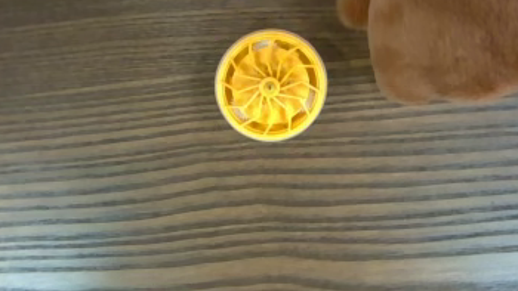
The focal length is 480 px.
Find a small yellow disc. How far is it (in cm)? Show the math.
Pixel: (271, 70)
Endpoints: (271, 30), (271, 141)
Apparent size = 141 - 30 = 111 px
True size ≈ 5.1 cm
Depth = focal length * true size / apparent size = 480 * 5.1 / 111 = 22.1 cm
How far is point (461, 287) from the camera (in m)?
0.252
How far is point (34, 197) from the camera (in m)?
0.273
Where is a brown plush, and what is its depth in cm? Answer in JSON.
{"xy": [492, 3], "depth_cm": 15.6}
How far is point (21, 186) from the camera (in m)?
0.273
